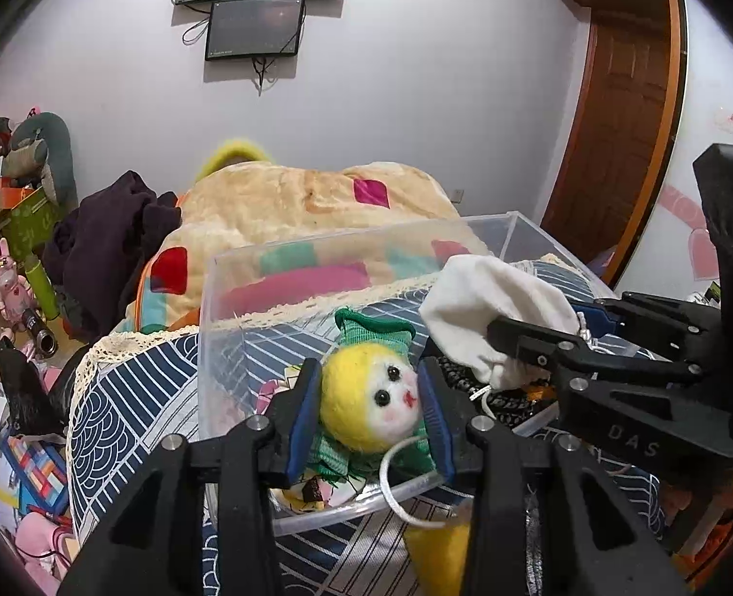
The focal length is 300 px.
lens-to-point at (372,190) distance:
65.4 cm
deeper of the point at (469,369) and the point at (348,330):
The point at (348,330)
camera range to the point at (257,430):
7.3 cm
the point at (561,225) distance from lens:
185.3 cm
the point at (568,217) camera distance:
176.8 cm
